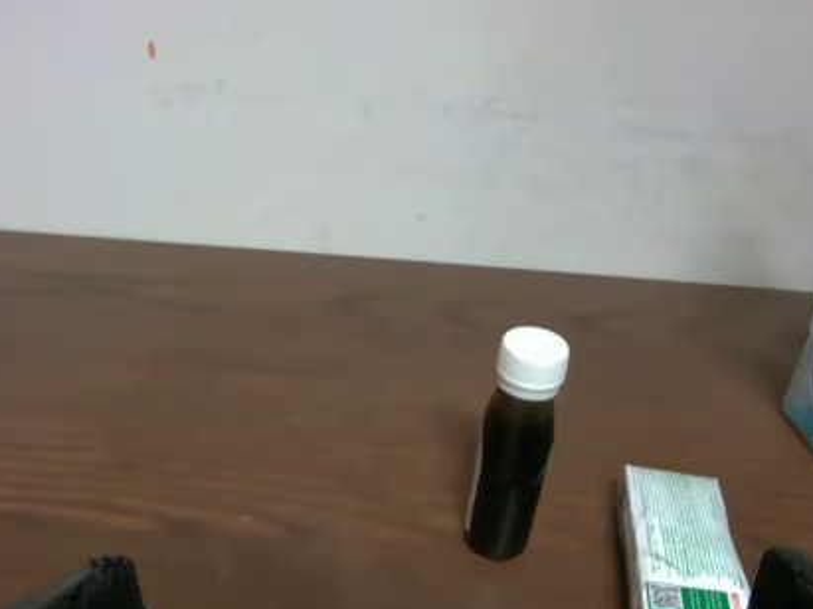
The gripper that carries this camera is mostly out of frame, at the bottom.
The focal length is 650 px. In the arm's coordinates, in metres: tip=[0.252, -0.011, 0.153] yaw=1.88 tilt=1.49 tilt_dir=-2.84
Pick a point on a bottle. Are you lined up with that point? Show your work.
Bottle: at (515, 447)
Spot straight below the gripper: below the image
Offset right in the image ≈ 0.049 m
Offset up in the image ≈ 0.159 m
Image right, in the arm's axes = (cos(yaw), sin(yaw)) = (cos(1.88), sin(1.88)) = (-0.304, 0.953)
Image up, in the arm's axes = (-sin(yaw), cos(yaw)) = (-0.953, -0.304)
Move = offset right × image right + offset up × image up = 0.049 × (-0.304, 0.953) + 0.159 × (-0.953, -0.304) = (-0.166, -0.002) m
Target = tip + move = (0.252, -0.011) + (-0.166, -0.002) = (0.086, -0.013) m
Distance to move = √((-0.166)² + (-0.002)²) = 0.166 m
Lined up (within 0.02 m)? 0.166 ≥ 0.02, so no
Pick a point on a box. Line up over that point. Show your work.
Box: at (689, 578)
Spot straight below the gripper: below the image
Offset right in the image ≈ 0.127 m
Offset up in the image ≈ 0.123 m
Image right, in the arm's axes = (cos(yaw), sin(yaw)) = (cos(1.88), sin(1.88)) = (-0.304, 0.953)
Image up, in the arm's axes = (-sin(yaw), cos(yaw)) = (-0.953, -0.304)
Move = offset right × image right + offset up × image up = 0.127 × (-0.304, 0.953) + 0.123 × (-0.953, -0.304) = (-0.156, 0.084) m
Target = tip + move = (0.252, -0.011) + (-0.156, 0.084) = (0.096, 0.073) m
Distance to move = √((-0.156)² + 0.084²) = 0.177 m
Lined up before the move (within 0.02 m)? 0.177 ≥ 0.02, so no
